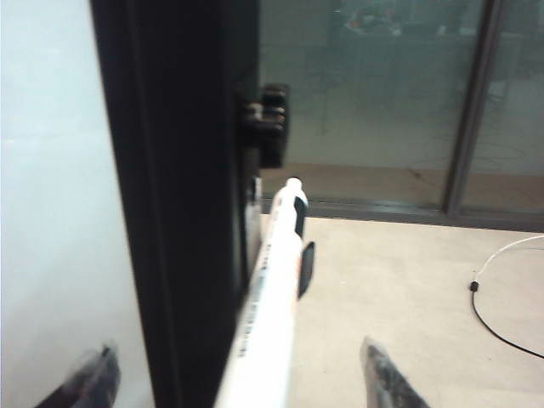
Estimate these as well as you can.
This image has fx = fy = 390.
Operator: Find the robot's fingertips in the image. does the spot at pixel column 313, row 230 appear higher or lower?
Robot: higher
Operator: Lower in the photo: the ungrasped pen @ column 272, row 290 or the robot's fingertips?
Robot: the robot's fingertips
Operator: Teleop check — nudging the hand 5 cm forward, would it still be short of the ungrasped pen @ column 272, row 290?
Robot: no
